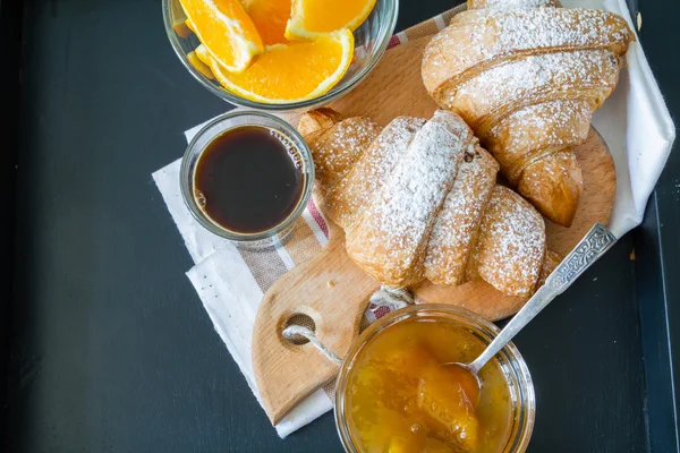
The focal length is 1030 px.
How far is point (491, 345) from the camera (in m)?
0.485
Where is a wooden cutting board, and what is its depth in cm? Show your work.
Pixel: (351, 285)
Edge pixels: (256, 374), (593, 129)
Size in pixels = √((593 - 256)² + (374 - 129)²) = 417 px
True size ≈ 20.8 cm
Distance from the camera = focal length · true size / size in pixels = 1030 · 20.8 / 417 = 51.4 cm
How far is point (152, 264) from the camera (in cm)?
54.8
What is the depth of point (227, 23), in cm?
48.9
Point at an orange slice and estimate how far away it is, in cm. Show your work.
Pixel: (289, 69)
Edge pixels: (221, 83), (350, 57)
Size in pixels = √((350 - 221)² + (83 - 57)²) = 132 px
True size ≈ 6.4 cm
Distance from the camera = focal length · true size / size in pixels = 1030 · 6.4 / 132 = 49.9 cm
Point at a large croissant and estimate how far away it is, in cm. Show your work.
Pixel: (425, 202)
Edge pixels: (298, 127), (547, 272)
Size in pixels = √((547 - 298)² + (272 - 127)²) = 288 px
True size ≈ 13.6 cm
Distance from the camera = focal length · true size / size in pixels = 1030 · 13.6 / 288 = 48.6 cm
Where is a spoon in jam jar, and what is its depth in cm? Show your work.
Pixel: (537, 305)
Edge pixels: (460, 384), (608, 230)
Size in pixels = √((608 - 460)² + (384 - 230)²) = 214 px
True size ≈ 10.1 cm
Distance from the camera = focal length · true size / size in pixels = 1030 · 10.1 / 214 = 48.6 cm
